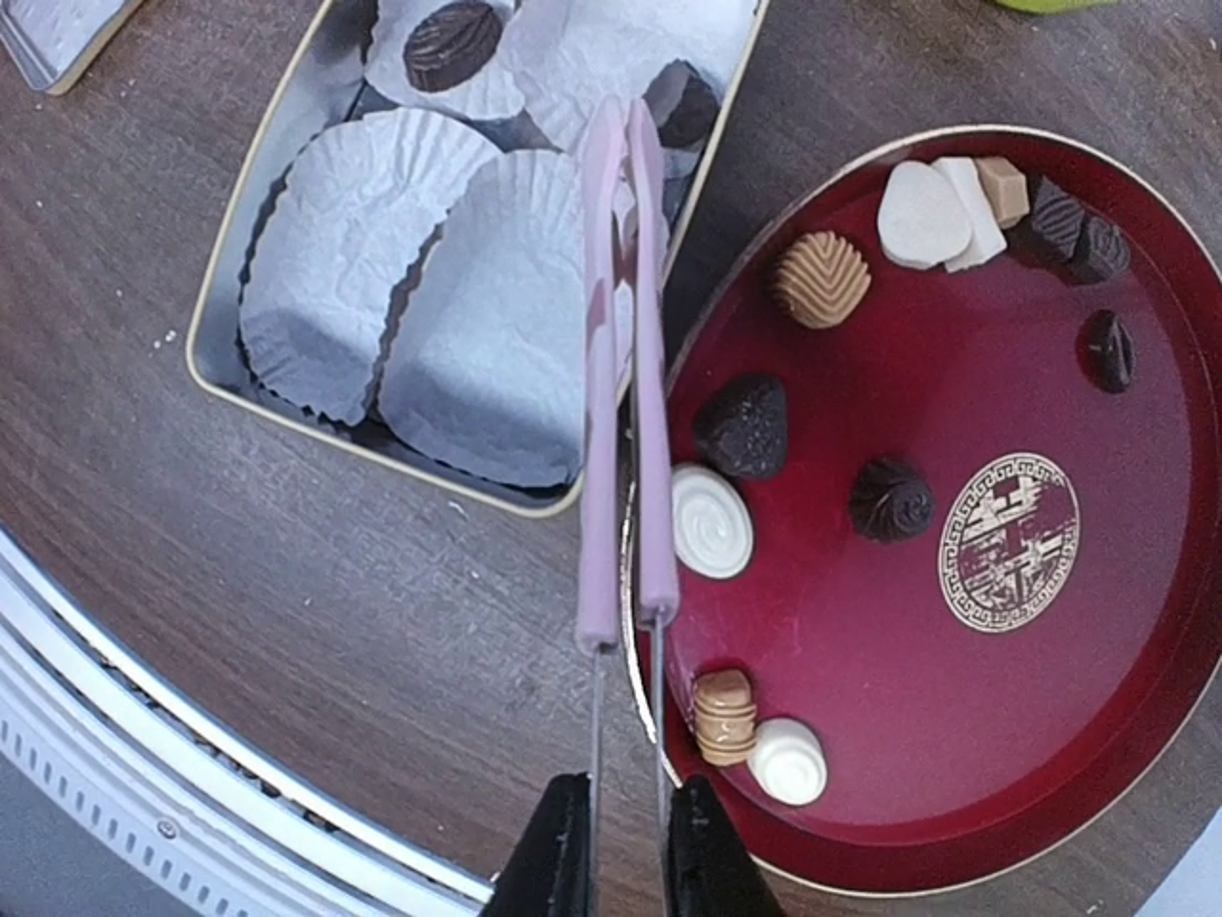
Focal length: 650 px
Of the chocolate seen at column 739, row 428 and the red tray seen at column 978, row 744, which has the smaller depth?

chocolate

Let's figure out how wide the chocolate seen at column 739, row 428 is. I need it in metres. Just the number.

0.028

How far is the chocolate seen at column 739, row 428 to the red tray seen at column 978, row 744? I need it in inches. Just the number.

7.1

